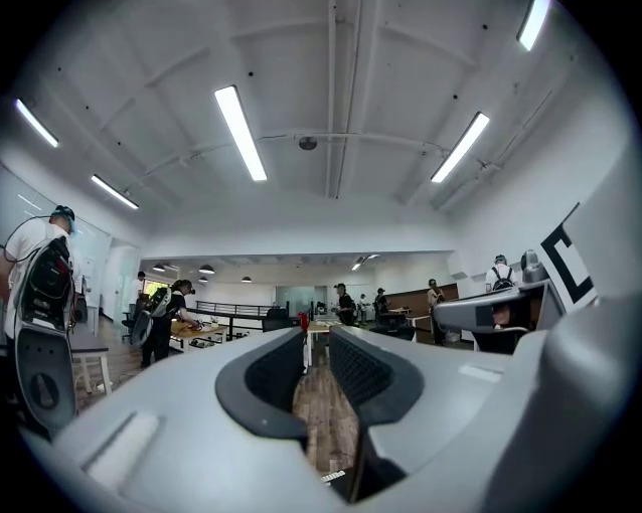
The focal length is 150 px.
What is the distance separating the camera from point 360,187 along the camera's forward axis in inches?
119.54

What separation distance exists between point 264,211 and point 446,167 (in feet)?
10.882

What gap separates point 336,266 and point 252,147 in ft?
14.326

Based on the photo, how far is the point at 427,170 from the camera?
234.5 cm

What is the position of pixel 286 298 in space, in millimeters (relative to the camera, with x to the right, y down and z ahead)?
(-1182, 1432, 5014)

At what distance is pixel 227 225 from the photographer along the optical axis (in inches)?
116.11

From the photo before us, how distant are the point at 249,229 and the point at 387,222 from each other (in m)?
2.910

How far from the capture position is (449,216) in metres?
3.115

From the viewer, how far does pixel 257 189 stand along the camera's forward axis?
3.157 meters

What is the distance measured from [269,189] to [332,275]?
331.0cm

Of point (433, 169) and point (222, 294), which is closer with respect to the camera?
point (433, 169)

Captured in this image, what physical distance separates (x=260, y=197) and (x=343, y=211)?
1.885 metres

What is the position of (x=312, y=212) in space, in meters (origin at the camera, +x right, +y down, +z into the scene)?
(-0.176, -0.909, 3.064)

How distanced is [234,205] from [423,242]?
4246 millimetres

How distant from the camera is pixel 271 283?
4958 mm

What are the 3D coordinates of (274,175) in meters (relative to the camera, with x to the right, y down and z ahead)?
(-0.939, -1.638, 2.767)

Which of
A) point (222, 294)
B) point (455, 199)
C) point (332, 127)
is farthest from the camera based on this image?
point (222, 294)

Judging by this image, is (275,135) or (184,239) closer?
(275,135)

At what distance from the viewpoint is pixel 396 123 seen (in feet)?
5.372

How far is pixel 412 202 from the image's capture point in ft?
10.123

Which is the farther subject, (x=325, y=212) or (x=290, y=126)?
(x=325, y=212)

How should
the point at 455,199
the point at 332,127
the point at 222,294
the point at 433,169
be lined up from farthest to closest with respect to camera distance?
1. the point at 222,294
2. the point at 455,199
3. the point at 433,169
4. the point at 332,127

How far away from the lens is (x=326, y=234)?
2926 mm
